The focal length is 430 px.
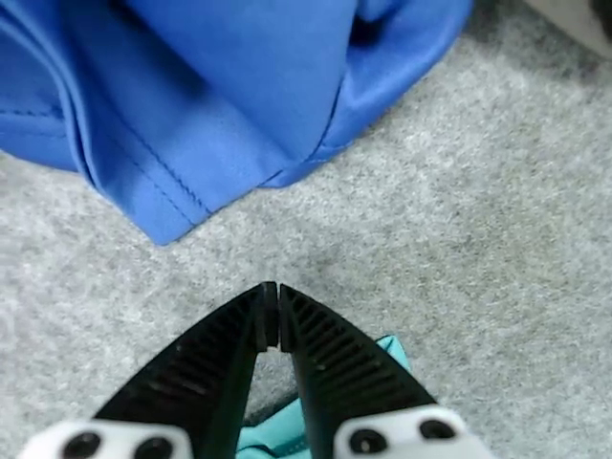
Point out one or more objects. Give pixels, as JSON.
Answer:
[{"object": "blue shirt", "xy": [219, 105]}]

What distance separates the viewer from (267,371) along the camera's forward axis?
159 mm

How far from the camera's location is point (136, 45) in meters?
0.11

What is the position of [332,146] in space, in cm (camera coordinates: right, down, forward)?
(1.0, -2.0, 11.1)

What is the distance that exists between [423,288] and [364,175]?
0.05m

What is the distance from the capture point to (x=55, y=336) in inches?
5.87

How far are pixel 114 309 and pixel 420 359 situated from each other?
0.363 ft

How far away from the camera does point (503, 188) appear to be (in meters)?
0.14

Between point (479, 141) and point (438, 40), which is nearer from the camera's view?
point (438, 40)

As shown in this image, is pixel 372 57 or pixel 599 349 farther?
pixel 599 349

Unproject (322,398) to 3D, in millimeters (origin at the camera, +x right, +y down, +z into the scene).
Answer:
(6, 34, 86)

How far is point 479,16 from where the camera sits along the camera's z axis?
4.63 inches

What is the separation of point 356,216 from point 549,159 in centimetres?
6.1

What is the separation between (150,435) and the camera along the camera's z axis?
71 millimetres

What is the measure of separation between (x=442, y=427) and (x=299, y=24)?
0.07m

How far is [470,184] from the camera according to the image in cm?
13.6

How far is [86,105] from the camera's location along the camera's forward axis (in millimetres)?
85
